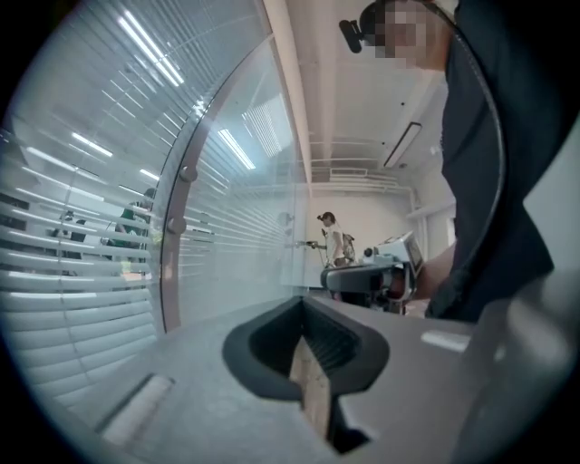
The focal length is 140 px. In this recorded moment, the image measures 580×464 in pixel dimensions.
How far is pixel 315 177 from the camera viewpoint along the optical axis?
3.541 meters

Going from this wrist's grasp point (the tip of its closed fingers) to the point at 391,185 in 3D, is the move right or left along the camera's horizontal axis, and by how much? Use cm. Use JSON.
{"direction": "right", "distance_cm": 253.3}

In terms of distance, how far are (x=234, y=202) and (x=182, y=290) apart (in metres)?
0.264

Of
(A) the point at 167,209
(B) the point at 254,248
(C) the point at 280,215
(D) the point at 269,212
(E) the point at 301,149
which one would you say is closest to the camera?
(A) the point at 167,209

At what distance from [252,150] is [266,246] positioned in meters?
0.416

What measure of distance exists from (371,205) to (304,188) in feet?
8.005

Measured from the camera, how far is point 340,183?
10.332ft

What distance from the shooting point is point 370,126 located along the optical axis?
201.7 centimetres

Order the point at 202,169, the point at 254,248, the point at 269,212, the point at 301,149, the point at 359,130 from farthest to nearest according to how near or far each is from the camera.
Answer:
the point at 359,130, the point at 301,149, the point at 269,212, the point at 254,248, the point at 202,169

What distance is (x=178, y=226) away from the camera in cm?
19.6

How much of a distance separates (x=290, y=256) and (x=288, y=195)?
50.7 centimetres

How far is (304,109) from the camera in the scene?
1872mm

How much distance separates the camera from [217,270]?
31.2 cm

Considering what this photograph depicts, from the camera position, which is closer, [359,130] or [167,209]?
[167,209]

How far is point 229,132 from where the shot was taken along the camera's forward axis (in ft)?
1.074

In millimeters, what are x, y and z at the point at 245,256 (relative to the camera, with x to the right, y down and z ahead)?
(-159, 88, 444)

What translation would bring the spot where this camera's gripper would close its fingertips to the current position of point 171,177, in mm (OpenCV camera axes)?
(-214, -144, 71)

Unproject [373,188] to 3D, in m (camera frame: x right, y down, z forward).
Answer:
(2.091, -1.056, 3.142)

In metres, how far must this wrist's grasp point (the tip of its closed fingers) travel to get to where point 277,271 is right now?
0.732

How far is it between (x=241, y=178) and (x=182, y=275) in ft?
1.066

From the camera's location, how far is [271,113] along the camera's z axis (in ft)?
2.057

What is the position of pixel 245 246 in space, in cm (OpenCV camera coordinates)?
(-15.9, 5.7, 44.7)

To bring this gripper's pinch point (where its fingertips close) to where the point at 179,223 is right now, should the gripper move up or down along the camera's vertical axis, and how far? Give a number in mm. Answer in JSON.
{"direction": "up", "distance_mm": 65}

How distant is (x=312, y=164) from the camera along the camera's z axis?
3.302m

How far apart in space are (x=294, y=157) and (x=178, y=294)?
1421mm

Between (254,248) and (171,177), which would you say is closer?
(171,177)

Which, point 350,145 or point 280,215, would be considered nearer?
point 280,215
